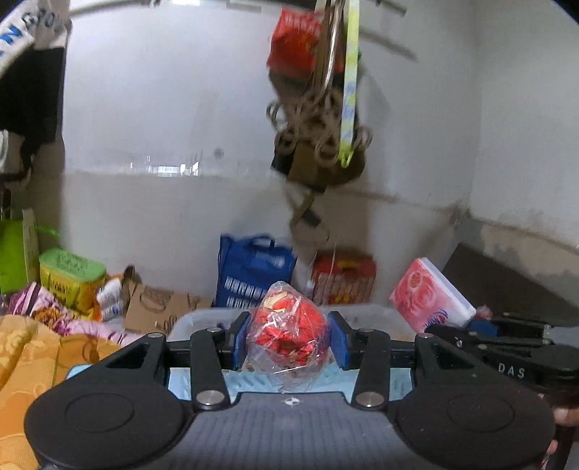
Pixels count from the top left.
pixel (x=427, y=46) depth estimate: 84 centimeters
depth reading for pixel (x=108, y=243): 85 centimeters
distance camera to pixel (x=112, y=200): 81 centimeters
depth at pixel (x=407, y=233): 113 centimeters
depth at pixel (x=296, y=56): 63 centimeters
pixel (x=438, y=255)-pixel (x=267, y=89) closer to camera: pixel (x=267, y=89)
